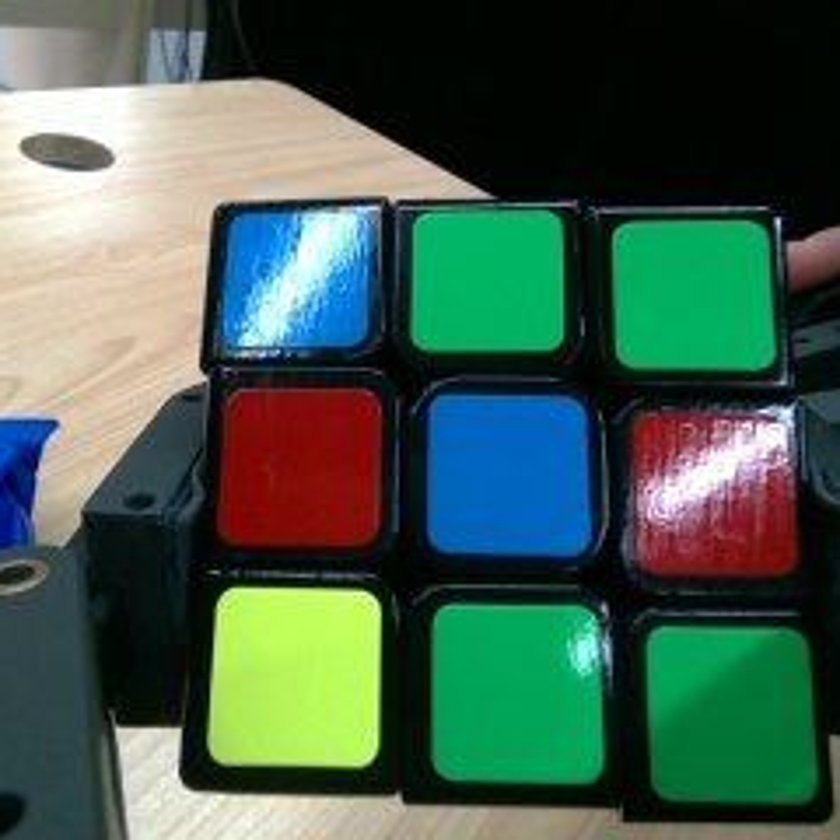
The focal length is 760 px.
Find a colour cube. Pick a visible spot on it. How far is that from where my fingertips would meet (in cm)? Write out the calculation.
Where the fingertips would meet: pixel (463, 463), depth ≈ 11.2 cm
Colour cube: pixel (502, 582), depth ≈ 7.4 cm
Ahead = object depth - fingertip depth = 7.4 - 11.2 = -3.8 cm
Right of the fingertips ≈ 0.0 cm
Down from the fingertips ≈ 1.0 cm
Total distance = √(ahead² + right² + down²) = √((-3.8)² + 0.0² + 1.0²) = 3.9 cm
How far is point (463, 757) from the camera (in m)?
0.070
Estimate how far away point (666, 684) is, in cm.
7.0
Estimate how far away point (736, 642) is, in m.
0.070
